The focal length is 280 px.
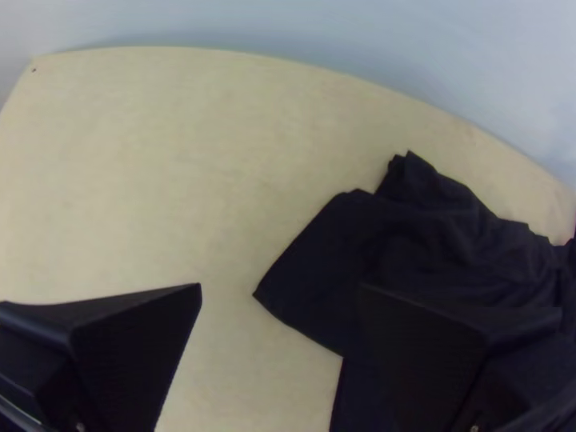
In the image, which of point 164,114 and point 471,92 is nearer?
point 164,114

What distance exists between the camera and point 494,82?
0.261 metres

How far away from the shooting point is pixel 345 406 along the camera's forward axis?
0.180 meters

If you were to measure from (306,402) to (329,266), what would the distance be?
0.110 m

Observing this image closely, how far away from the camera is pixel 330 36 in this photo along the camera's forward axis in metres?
0.252

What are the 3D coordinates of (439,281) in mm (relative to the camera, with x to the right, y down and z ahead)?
(137, 58, 218)

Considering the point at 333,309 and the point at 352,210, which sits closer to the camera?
the point at 333,309

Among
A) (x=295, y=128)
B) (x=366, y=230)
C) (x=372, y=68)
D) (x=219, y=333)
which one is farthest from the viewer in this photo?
(x=372, y=68)

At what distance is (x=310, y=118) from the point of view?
0.811ft

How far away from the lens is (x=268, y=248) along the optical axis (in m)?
0.207

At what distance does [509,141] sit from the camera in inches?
14.38

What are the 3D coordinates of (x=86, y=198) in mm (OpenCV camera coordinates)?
(-168, -16, 186)

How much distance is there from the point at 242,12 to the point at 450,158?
277mm

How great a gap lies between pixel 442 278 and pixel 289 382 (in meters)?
0.160

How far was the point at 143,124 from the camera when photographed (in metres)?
0.214

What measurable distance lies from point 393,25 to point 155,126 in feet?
0.853

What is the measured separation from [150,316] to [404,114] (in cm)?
30.6

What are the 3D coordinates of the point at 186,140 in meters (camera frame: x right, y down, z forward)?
(-0.086, -0.065, 0.217)

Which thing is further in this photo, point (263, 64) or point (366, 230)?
point (263, 64)

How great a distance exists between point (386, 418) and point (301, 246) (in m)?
0.173

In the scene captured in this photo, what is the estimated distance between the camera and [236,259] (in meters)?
0.200

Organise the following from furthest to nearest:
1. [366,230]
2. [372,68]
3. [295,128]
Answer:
[372,68]
[295,128]
[366,230]

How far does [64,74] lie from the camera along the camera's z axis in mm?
211
